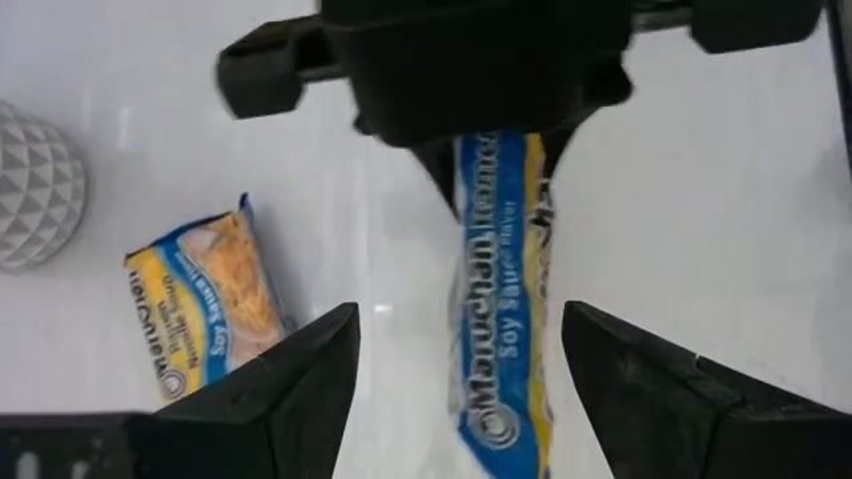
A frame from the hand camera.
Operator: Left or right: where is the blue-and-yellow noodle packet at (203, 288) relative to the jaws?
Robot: left
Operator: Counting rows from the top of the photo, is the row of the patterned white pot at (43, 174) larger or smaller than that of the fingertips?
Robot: smaller
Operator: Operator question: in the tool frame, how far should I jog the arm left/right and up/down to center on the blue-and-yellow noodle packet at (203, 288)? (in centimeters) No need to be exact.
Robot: left 17cm; down 8cm
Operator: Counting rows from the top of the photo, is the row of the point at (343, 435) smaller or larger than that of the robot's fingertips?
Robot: larger
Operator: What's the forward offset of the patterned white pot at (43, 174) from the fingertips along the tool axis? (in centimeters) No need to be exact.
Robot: ~20cm
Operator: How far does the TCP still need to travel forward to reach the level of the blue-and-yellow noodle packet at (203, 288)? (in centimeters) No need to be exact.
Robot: ~17cm
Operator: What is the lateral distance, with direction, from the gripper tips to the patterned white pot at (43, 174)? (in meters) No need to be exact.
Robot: left 0.28m
